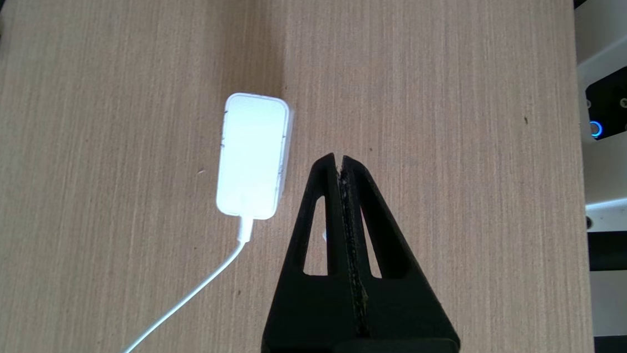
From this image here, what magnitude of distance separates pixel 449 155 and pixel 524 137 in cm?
4.8

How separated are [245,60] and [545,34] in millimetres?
188

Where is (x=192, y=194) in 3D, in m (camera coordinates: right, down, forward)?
(-0.069, 0.010, 0.206)

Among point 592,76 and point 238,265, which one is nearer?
point 238,265

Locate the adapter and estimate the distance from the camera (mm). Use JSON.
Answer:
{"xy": [253, 156], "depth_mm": 161}

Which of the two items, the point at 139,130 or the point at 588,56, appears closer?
the point at 139,130

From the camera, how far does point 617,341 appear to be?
274 mm

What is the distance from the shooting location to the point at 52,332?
19.0cm

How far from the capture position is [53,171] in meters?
0.201

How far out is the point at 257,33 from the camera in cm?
22.2

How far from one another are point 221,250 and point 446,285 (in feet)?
0.421

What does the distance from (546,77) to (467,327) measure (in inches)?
6.21

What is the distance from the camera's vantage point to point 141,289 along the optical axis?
19.7cm

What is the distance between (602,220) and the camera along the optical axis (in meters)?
0.292

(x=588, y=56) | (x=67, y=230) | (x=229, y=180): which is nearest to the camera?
(x=229, y=180)

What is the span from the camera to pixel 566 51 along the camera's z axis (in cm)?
23.0

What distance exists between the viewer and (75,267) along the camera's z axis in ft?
0.643

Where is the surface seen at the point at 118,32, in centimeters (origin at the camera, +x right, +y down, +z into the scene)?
(-11.8, -8.7, 21.8)
